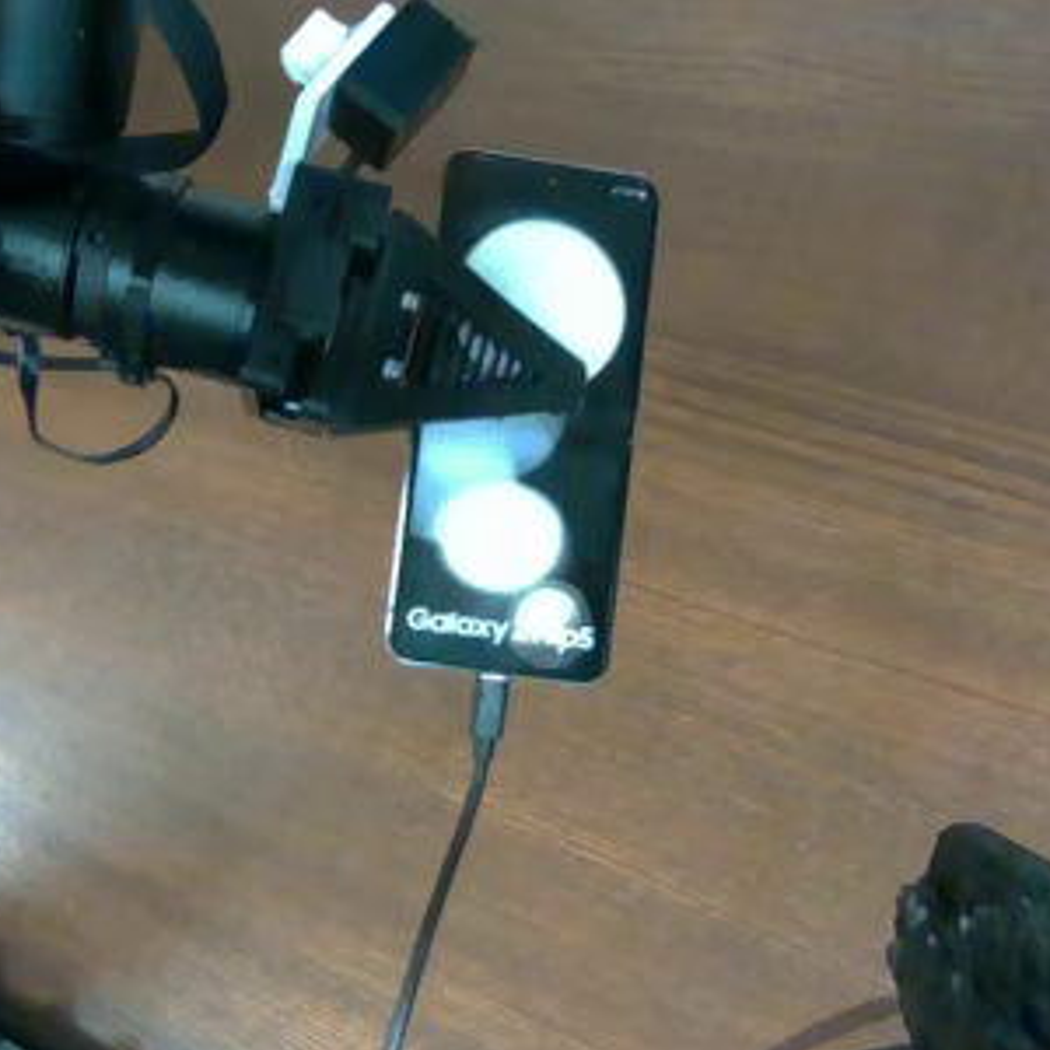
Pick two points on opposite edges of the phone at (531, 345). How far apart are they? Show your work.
Actual size ≈ 16.3 cm
Opposite edges: (494, 673), (552, 162)
Size in pixels = sqrt((552 - 494)^2 + (673 - 162)^2) = 514 px
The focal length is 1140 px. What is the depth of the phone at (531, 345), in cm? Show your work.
Distance = focal length * actual size / size in pixels = 1140 * 16.3 / 514 = 36.2 cm
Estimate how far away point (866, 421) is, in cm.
44.6
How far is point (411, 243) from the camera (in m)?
0.331
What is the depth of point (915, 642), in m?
0.409
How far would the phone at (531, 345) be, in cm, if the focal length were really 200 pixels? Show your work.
Distance = focal length * actual size / size in pixels = 200 * 16.3 / 514 = 6.3 cm
